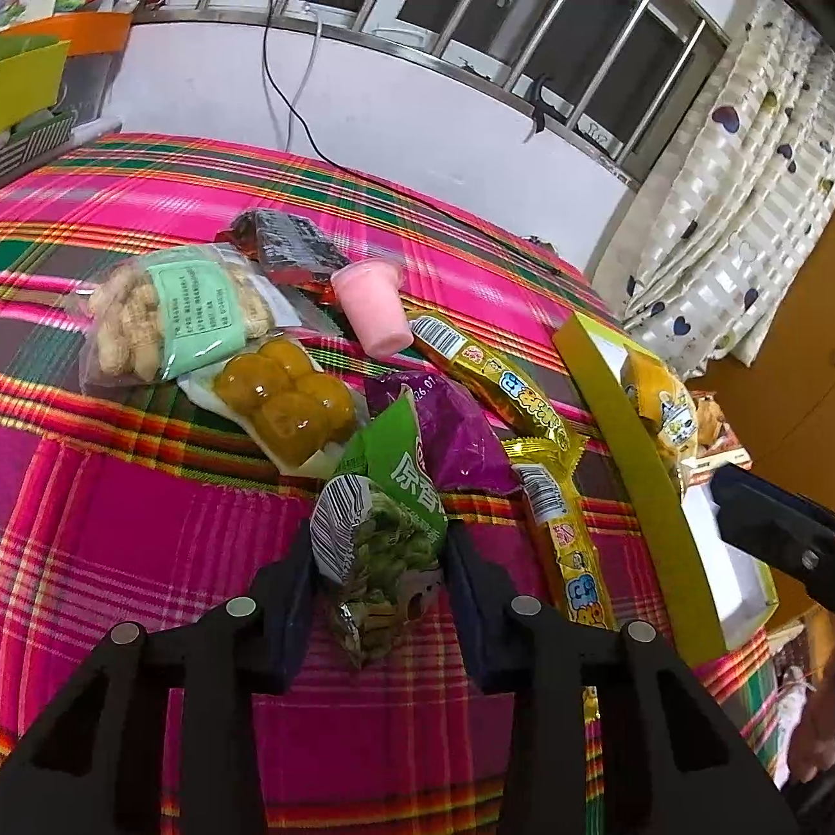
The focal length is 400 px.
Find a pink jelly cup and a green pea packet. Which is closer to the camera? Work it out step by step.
Pink jelly cup: pixel (368, 285), depth ≈ 18.8 cm
Green pea packet: pixel (379, 523), depth ≈ 9.4 cm
Comparison: 9.4 < 18.8
Closer: green pea packet
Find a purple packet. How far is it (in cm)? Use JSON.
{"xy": [464, 456], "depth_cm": 13.8}
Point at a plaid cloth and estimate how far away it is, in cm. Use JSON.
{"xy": [111, 485], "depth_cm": 11.3}
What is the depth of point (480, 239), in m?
0.432
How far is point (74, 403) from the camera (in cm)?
12.3
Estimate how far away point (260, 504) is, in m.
0.132
